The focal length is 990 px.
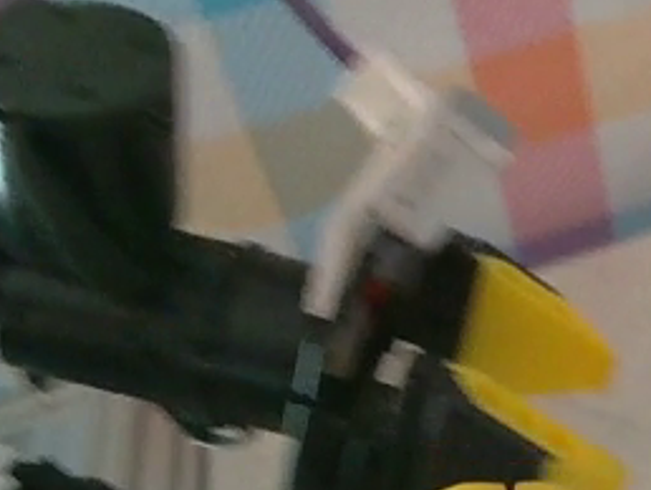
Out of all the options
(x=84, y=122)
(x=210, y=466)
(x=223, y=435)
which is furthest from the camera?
(x=210, y=466)

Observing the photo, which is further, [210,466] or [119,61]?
[210,466]

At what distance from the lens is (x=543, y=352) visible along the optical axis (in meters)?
0.365

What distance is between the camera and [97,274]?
0.301m

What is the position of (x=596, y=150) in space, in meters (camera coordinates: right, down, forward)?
(0.221, -0.077, 0.786)

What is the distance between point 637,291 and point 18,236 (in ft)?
1.696

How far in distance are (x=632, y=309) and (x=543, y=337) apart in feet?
1.185

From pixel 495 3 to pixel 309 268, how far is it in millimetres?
446

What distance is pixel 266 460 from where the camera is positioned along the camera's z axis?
0.695m

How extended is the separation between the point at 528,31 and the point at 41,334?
504 millimetres

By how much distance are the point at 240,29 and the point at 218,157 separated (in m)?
0.104

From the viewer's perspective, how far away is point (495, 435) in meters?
0.266

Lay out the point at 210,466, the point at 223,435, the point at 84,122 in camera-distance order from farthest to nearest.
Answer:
the point at 210,466
the point at 223,435
the point at 84,122

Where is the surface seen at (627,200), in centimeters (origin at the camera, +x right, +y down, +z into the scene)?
(25.6, -3.7, 81.6)

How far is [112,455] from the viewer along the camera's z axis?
0.751 metres

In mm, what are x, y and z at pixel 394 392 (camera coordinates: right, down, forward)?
(22, 44, 304)

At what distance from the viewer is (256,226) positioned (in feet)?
2.624

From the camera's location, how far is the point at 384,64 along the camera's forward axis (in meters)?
0.317

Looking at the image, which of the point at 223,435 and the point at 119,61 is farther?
the point at 223,435

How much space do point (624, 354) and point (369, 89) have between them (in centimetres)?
41.2

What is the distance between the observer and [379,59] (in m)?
0.319

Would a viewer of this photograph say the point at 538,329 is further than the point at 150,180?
Yes

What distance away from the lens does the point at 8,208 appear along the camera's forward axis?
0.958 feet
